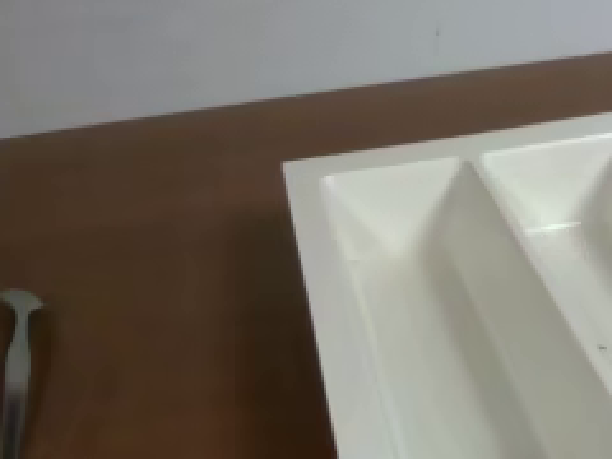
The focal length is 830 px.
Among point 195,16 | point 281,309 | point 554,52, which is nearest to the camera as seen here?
point 281,309

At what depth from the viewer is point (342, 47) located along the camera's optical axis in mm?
600

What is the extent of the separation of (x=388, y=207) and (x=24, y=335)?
0.19 m

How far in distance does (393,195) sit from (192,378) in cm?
13.0

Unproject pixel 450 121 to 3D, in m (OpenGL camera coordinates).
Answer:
(0.095, 0.071, -0.555)

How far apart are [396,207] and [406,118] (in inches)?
6.80

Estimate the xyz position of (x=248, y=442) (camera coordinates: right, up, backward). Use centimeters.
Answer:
(-2.3, -8.5, -32.8)

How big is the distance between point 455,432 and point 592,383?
0.07m

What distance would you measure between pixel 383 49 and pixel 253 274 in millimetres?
248

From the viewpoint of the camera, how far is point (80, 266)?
45.2cm

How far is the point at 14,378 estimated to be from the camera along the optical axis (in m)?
0.37

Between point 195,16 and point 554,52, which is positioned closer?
point 195,16

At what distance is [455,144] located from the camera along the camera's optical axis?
41.2cm

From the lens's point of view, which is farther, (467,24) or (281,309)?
(467,24)

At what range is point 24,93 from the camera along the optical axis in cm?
58.9

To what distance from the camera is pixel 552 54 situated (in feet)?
2.04

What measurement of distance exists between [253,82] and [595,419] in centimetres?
39.0

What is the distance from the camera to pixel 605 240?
42.3cm

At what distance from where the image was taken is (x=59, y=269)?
1.482 ft

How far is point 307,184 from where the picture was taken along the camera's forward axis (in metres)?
0.39

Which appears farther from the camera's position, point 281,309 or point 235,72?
point 235,72

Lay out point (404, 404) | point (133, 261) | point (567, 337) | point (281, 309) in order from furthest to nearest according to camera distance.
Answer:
point (133, 261)
point (281, 309)
point (404, 404)
point (567, 337)

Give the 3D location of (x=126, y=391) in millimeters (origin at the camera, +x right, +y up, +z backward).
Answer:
(-79, -71, -361)
